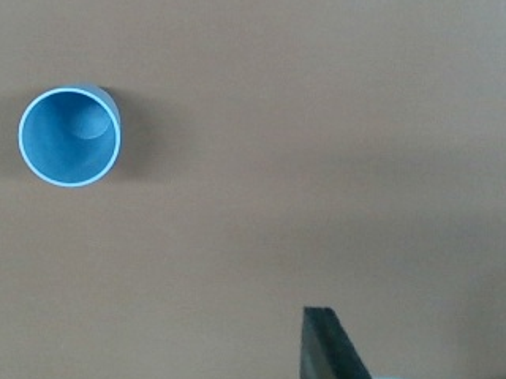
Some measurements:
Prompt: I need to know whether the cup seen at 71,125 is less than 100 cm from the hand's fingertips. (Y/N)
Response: Y

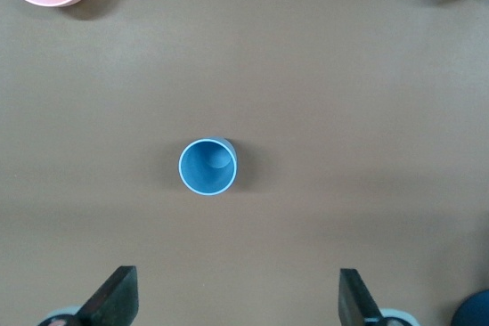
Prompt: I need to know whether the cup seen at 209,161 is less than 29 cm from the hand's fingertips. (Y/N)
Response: N

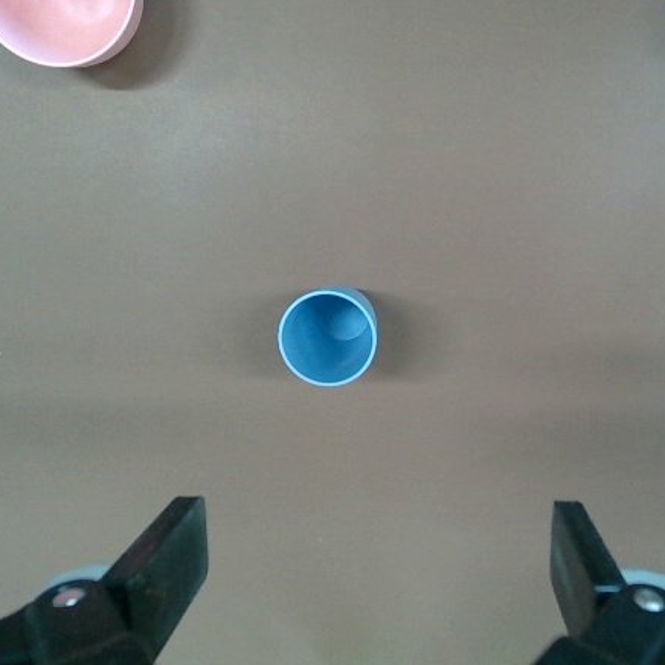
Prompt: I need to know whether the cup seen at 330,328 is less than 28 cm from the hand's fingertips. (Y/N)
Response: N

